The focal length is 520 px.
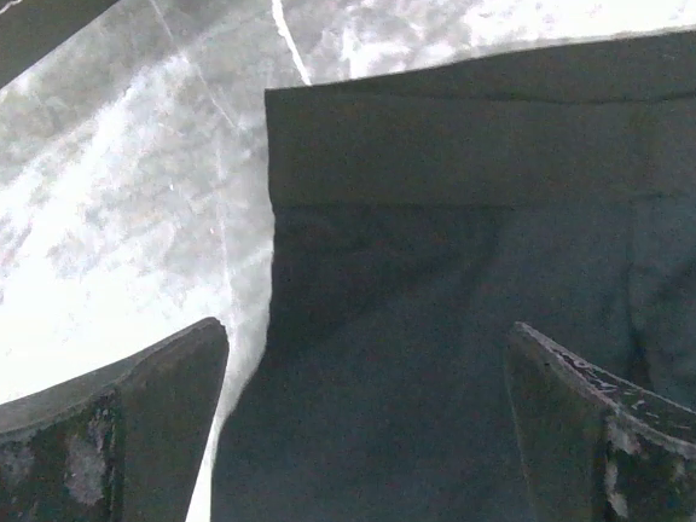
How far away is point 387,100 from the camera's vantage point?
0.623ft

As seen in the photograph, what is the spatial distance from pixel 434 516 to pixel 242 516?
84 millimetres

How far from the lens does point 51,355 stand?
0.187 m

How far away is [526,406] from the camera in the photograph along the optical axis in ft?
0.403

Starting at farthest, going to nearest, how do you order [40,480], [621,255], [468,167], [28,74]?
1. [621,255]
2. [468,167]
3. [28,74]
4. [40,480]

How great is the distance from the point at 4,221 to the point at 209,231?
64 mm

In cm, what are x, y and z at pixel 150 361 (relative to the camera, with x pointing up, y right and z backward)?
(-2.1, -4.0, -10.9)

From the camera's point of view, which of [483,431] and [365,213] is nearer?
[365,213]

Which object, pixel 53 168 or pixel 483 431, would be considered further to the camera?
pixel 483 431

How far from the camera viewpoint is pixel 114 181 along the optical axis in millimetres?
179

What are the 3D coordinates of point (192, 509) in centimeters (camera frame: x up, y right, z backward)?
(-9.9, -6.1, -21.0)

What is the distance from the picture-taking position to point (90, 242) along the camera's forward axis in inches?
7.16

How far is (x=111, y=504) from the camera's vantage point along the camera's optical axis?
0.295 feet

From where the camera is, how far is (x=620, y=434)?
0.073m

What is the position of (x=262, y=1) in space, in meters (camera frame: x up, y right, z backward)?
(0.086, -0.028, -0.176)

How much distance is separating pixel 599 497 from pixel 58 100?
18.3 cm

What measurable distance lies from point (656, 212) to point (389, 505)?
175mm

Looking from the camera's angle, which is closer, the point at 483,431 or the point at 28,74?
the point at 28,74

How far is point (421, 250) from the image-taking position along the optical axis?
0.204 m

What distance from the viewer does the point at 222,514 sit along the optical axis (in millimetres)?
212

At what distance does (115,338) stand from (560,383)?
6.06 inches

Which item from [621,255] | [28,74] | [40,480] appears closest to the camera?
[40,480]

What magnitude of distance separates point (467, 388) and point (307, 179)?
0.363ft
